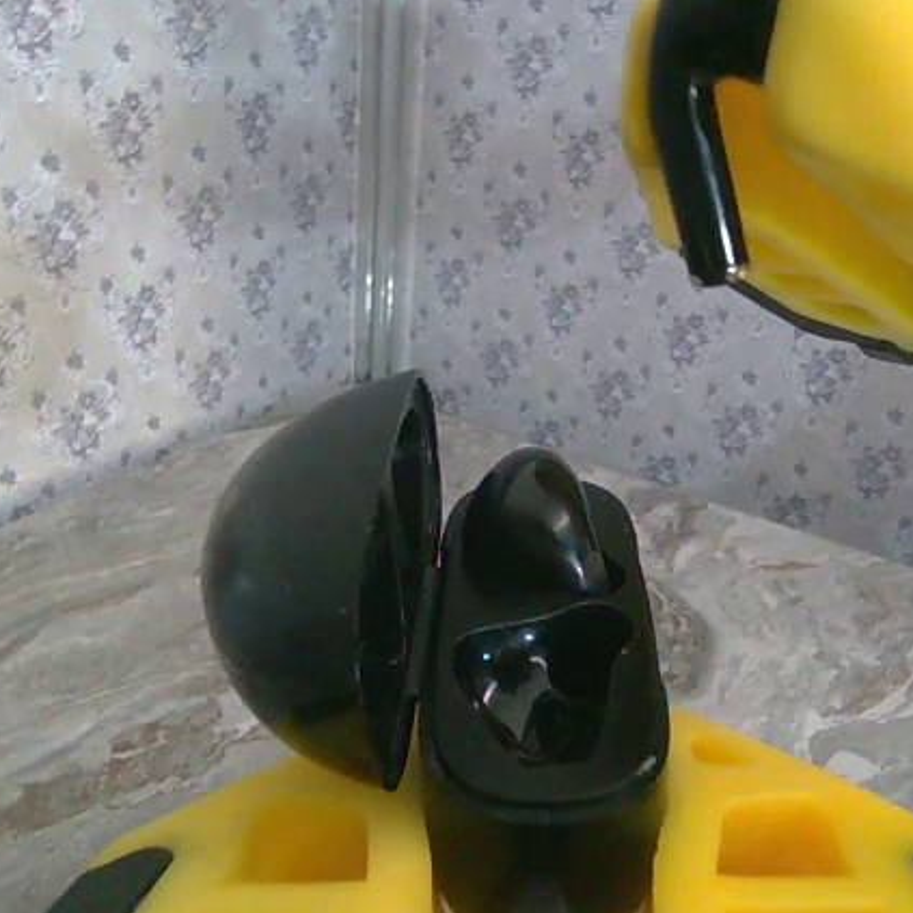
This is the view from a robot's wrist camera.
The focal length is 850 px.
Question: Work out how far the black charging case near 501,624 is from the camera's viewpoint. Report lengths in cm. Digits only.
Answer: 7

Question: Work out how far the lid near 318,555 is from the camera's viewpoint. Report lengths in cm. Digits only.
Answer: 6

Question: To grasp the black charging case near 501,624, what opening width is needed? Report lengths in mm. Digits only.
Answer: 45

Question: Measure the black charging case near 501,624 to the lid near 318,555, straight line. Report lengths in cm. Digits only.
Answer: 2

